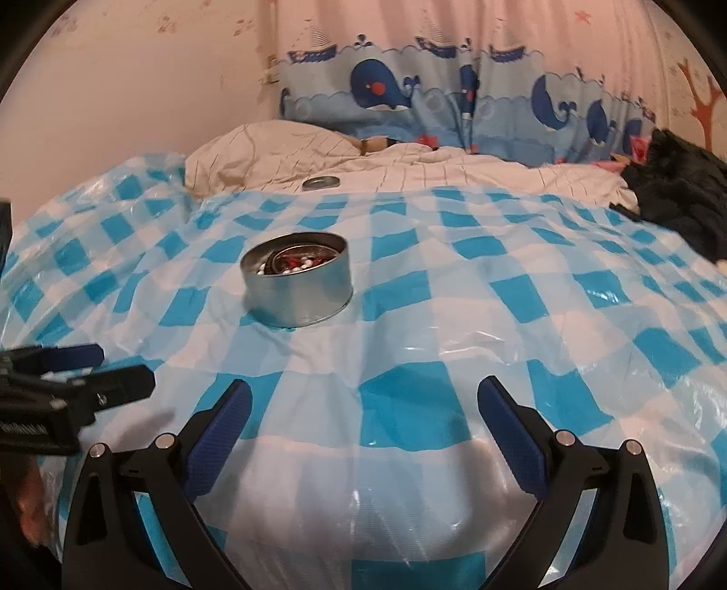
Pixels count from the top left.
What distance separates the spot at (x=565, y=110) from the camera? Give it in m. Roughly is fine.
0.65
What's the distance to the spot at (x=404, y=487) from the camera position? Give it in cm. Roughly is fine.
10
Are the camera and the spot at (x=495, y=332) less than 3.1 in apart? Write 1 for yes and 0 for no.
0
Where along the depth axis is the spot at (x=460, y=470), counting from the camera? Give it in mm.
105
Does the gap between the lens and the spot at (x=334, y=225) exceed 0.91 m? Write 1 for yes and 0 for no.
0
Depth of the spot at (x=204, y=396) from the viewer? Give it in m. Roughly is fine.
0.16
